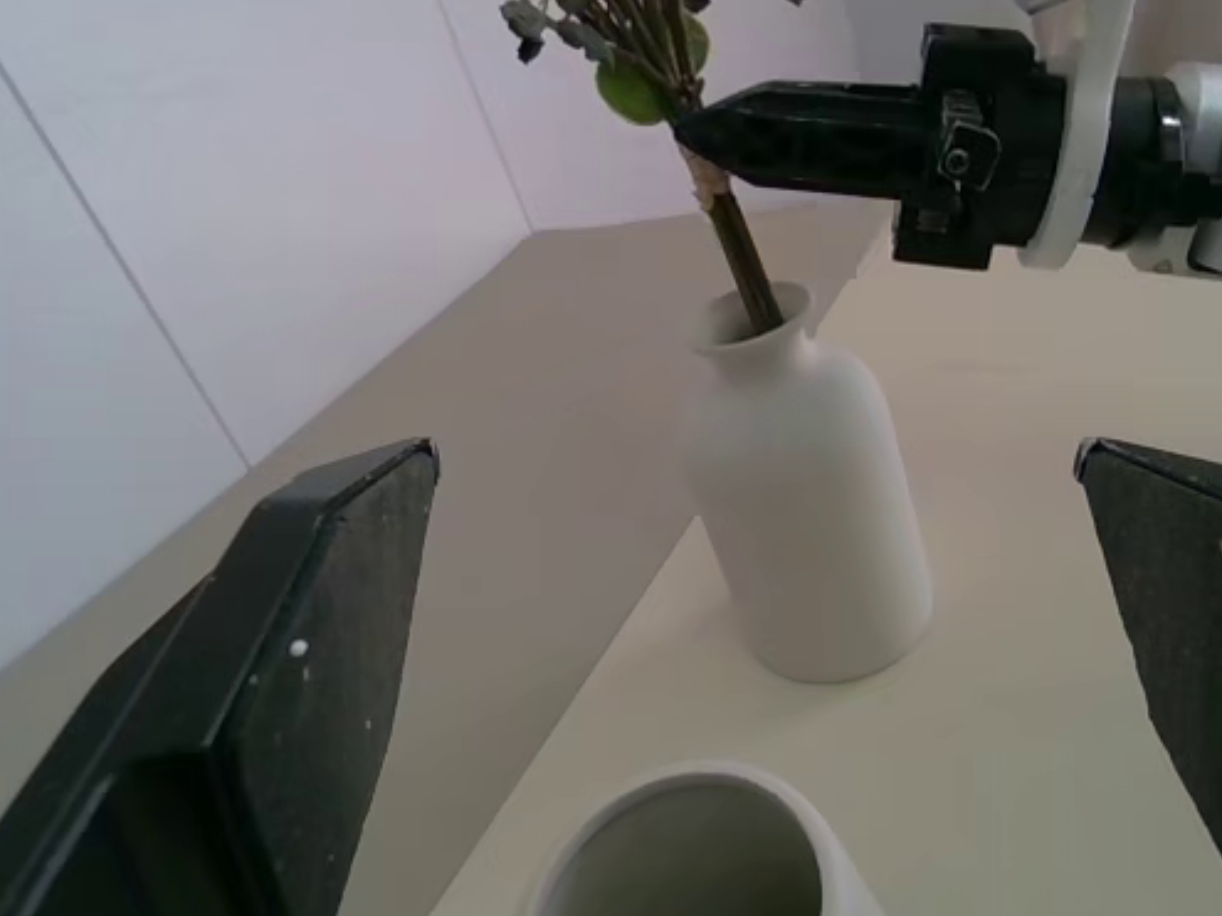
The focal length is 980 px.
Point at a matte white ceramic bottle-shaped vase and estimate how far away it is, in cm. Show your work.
Location: (788, 433)
Edge pixels: (700, 509), (899, 459)
Size in the image = sqrt((899 - 700)^2 + (509 - 459)^2) = 205 px
True size: about 7.4 cm
Distance = focal length * true size / size in the image = 980 * 7.4 / 205 = 35.4 cm
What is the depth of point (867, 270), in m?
0.652
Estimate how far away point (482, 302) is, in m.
0.858
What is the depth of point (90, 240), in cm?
62.5
